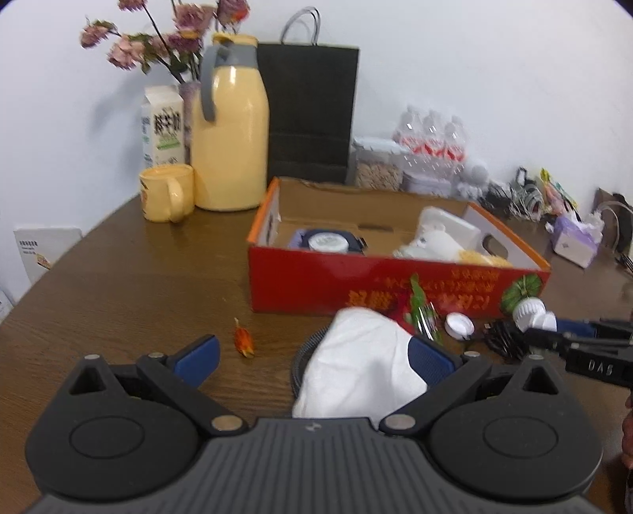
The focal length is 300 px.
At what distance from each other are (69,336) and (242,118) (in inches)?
15.43

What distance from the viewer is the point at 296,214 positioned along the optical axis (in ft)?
1.50

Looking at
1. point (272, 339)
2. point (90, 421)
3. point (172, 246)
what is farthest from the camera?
point (172, 246)

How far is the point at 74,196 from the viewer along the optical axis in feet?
2.22

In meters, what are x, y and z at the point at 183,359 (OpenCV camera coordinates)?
(-0.051, 0.037, 0.103)

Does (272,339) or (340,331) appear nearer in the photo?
(340,331)

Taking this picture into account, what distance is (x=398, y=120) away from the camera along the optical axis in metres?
0.65

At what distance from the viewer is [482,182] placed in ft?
2.23

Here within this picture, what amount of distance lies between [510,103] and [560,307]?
63.6 cm

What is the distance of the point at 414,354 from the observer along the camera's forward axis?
0.417 feet

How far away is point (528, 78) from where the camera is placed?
56.6 cm

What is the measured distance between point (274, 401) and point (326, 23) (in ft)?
2.44

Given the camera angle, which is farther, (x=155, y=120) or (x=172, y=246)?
(x=155, y=120)

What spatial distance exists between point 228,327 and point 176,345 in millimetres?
50

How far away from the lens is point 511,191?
0.68m

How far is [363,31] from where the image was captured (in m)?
0.53

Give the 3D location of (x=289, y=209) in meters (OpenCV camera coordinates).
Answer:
(-0.040, -0.085, 0.450)

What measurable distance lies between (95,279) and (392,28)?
783mm

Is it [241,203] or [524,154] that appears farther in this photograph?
[524,154]

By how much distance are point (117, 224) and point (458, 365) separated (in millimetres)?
518

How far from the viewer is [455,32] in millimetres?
521

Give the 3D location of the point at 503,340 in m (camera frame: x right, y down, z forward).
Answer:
(0.182, 0.073, 0.237)

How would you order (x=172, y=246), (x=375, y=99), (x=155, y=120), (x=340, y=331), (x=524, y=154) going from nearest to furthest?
1. (x=340, y=331)
2. (x=172, y=246)
3. (x=155, y=120)
4. (x=375, y=99)
5. (x=524, y=154)
